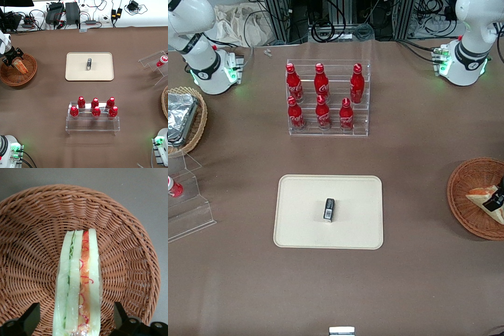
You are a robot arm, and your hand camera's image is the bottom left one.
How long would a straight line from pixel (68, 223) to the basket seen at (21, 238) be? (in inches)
3.2 in.
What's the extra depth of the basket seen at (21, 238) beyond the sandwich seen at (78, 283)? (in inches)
3.3 in.
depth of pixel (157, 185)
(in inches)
9.2 in.
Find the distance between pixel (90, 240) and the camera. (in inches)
7.6 in.
